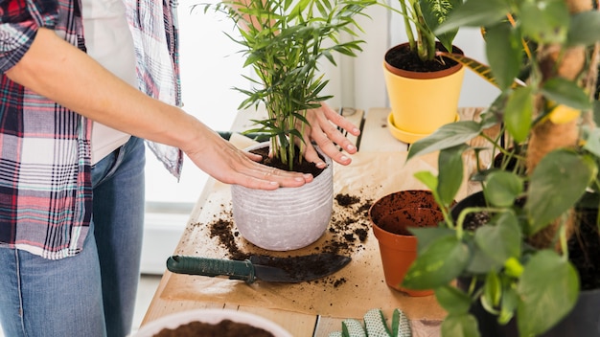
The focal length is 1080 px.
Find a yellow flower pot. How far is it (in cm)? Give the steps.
Location: (422, 101)
Edges: (388, 123), (464, 72)
Apparent span = √((464 - 388)² + (123 - 72)²) = 92 px
Real span ≈ 17.6 cm
Distance = focal length × real span / apparent span = 1080 × 17.6 / 92 = 206.6 cm
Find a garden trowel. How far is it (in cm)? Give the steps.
Location: (261, 266)
Edges: (167, 266), (343, 266)
Apparent span = 343 - 167 = 176 px
Real span ≈ 28.0 cm
Distance = focal length × real span / apparent span = 1080 × 28.0 / 176 = 171.8 cm
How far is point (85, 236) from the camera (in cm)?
169.9
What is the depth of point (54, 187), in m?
1.66
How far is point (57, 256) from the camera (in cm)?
166.5
